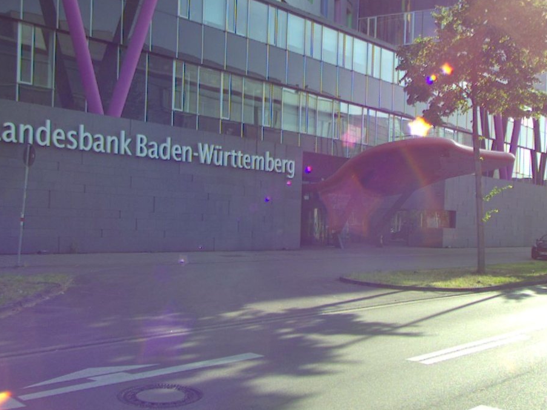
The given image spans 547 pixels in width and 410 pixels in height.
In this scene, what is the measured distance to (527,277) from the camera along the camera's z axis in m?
18.2

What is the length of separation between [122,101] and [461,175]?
2627 centimetres

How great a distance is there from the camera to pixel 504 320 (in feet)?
34.1

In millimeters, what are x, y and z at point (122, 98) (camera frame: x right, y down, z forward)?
(-5671, -3852, 22212)

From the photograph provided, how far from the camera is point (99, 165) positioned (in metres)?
21.4

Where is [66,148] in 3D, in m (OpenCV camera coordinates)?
(-7.20, -1.90, 20.39)

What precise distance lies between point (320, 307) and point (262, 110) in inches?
756

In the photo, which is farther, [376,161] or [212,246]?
[376,161]

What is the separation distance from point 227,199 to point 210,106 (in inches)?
308

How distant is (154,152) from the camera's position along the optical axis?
75.6 feet

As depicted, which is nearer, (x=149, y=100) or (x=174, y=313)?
(x=174, y=313)

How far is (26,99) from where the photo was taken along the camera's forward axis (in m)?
20.8

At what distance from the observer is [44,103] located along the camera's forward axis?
781 inches

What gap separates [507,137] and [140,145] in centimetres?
3305

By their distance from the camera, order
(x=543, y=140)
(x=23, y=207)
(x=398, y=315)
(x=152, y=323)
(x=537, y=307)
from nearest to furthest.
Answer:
(x=152, y=323), (x=398, y=315), (x=537, y=307), (x=23, y=207), (x=543, y=140)

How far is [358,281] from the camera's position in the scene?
15.8 m

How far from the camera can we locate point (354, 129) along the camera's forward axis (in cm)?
4039

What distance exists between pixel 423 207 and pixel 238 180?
1778 centimetres

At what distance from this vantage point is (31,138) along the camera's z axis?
63.7 ft

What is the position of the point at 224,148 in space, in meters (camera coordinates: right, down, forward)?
(-2.14, -2.33, 25.88)

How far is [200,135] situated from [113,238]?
5749 mm

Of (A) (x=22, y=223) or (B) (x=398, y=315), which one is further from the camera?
(A) (x=22, y=223)

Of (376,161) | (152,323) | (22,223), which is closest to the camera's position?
(152,323)
